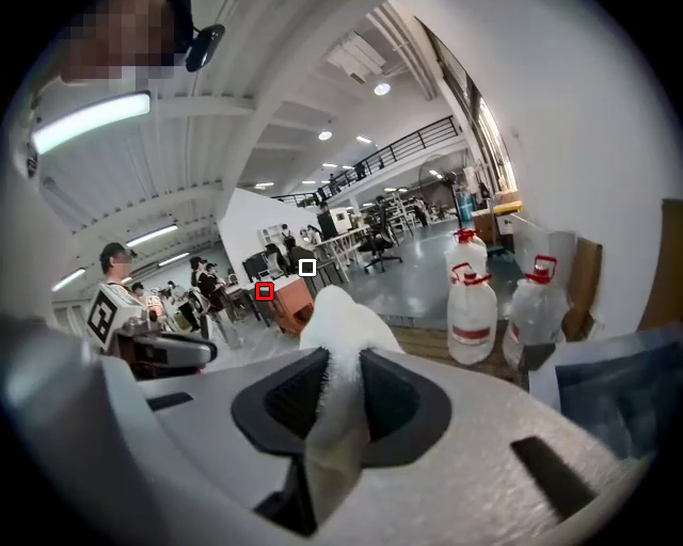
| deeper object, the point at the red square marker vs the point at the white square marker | The point at the white square marker. |
